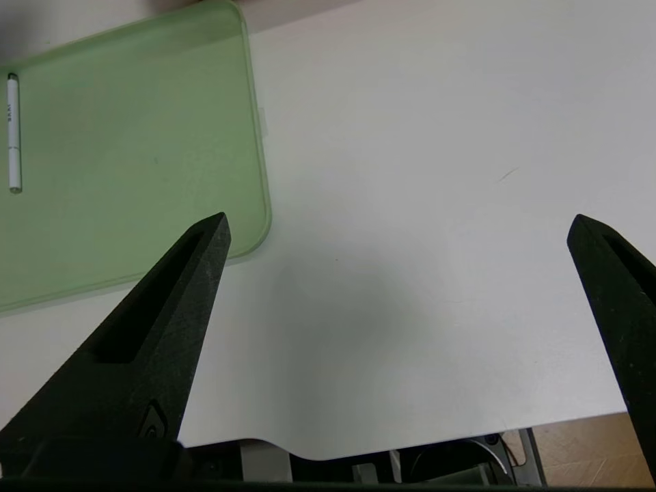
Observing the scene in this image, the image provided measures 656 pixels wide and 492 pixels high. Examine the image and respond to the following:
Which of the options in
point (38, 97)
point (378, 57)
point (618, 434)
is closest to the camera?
point (378, 57)

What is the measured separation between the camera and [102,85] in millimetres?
465

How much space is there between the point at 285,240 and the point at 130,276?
5.75 inches

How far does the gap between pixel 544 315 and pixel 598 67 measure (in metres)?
0.212

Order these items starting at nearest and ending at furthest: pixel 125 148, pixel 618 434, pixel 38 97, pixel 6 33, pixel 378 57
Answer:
pixel 378 57 → pixel 125 148 → pixel 38 97 → pixel 6 33 → pixel 618 434

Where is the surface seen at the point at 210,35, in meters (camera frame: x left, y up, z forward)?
(0.115, 0.209, 0.449)

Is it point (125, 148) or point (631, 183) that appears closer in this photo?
point (631, 183)

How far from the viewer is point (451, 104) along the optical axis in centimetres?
37.4

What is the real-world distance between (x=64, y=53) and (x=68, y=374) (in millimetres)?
522

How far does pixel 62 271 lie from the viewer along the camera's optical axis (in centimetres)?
42.7

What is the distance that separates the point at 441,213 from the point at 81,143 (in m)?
0.358

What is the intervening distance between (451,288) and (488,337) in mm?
47

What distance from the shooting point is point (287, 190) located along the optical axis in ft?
1.287

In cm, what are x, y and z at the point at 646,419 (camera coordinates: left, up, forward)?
(-6.0, -3.3, 7.9)

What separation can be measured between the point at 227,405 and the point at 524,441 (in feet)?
0.841

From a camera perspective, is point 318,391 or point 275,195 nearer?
point 318,391

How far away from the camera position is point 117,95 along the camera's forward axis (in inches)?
18.04

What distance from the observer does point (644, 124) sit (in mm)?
331

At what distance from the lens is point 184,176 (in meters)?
0.419

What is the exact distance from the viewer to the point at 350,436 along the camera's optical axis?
334mm

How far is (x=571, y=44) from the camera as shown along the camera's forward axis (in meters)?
0.360

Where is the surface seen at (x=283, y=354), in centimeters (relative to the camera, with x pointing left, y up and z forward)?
(3.5, -8.8, 36.1)

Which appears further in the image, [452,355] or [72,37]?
[72,37]
